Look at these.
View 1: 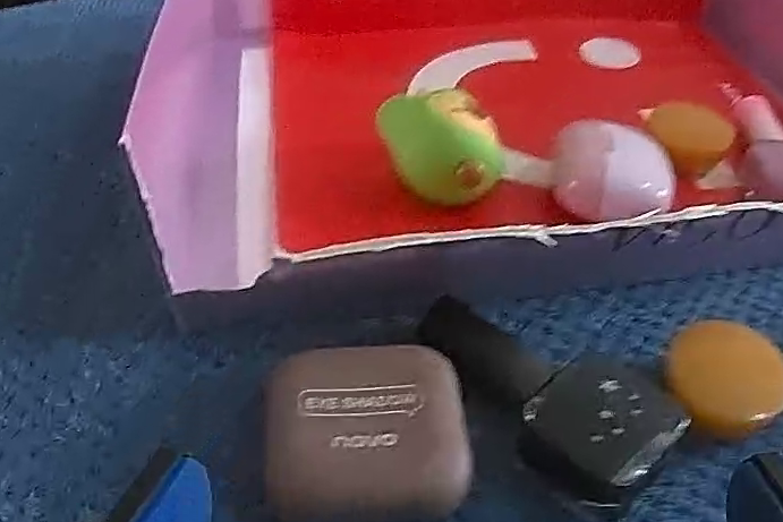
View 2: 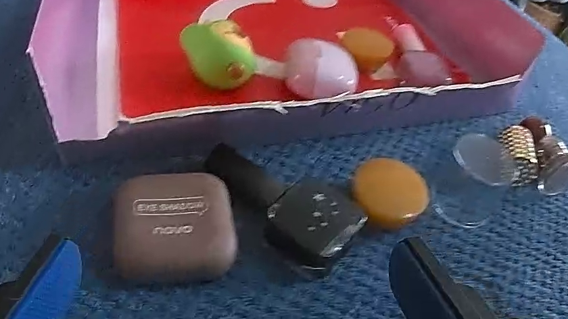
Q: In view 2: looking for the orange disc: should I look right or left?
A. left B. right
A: B
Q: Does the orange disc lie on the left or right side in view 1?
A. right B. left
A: A
